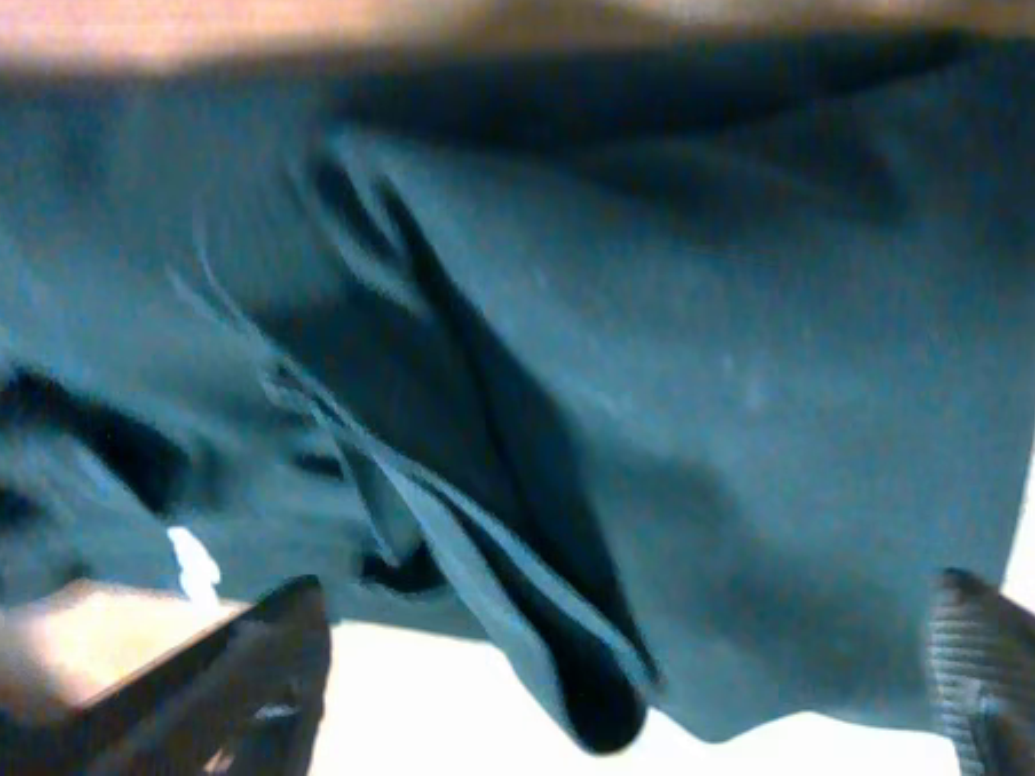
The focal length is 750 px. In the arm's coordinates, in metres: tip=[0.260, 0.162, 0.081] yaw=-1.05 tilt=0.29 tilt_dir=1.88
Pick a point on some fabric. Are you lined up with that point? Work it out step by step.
Fabric: pixel (548, 339)
Spot straight below the gripper: (708, 438)
Error right in the picture ≈ -0.030 m
Error up in the picture ≈ 0.020 m
Picture right, in the arm's axes = (cos(yaw), sin(yaw)) = (cos(-1.05), sin(-1.05)) = (0.498, -0.867)
Picture up, in the arm's axes = (-sin(yaw), cos(yaw)) = (0.867, 0.498)
Move = error right × picture right + error up × picture up = -0.030 × (0.498, -0.867) + 0.020 × (0.867, 0.498) = (0.002, 0.036) m
Goal = tip + move = (0.260, 0.162) + (0.002, 0.036) = (0.262, 0.198) m
Length of the move = √(0.002² + 0.036²) = 0.036 m
Lined up (within 0.02 m)? 0.036 ≥ 0.02, so no
